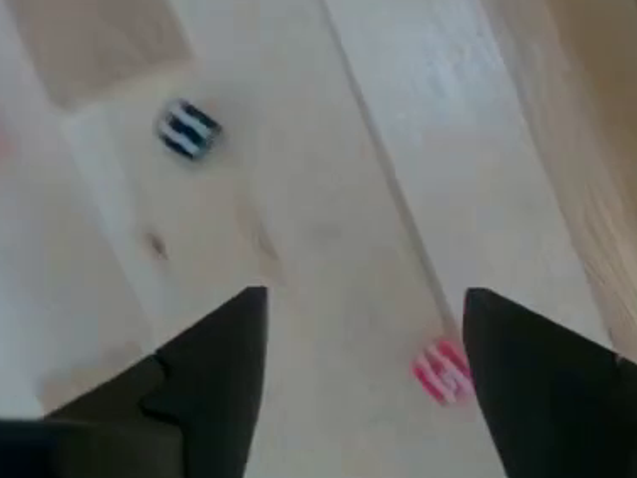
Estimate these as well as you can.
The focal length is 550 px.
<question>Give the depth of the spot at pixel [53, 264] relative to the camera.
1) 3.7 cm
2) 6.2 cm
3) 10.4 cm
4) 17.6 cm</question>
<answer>4</answer>
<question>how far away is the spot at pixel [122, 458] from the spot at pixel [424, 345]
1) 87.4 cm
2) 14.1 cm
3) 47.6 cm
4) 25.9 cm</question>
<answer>2</answer>
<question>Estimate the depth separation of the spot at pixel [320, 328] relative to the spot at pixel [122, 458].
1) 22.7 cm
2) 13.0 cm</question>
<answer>2</answer>
